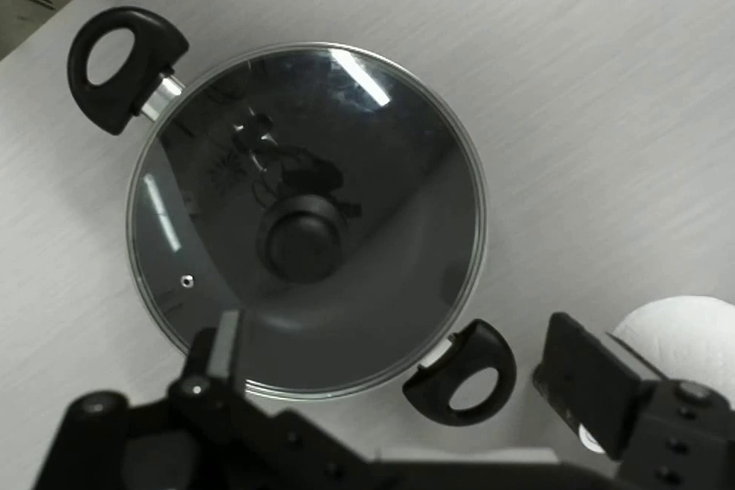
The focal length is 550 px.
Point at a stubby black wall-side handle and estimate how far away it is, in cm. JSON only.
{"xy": [473, 349], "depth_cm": 39.3}
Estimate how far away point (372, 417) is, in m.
0.530
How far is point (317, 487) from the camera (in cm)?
8.2
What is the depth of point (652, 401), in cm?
11.3
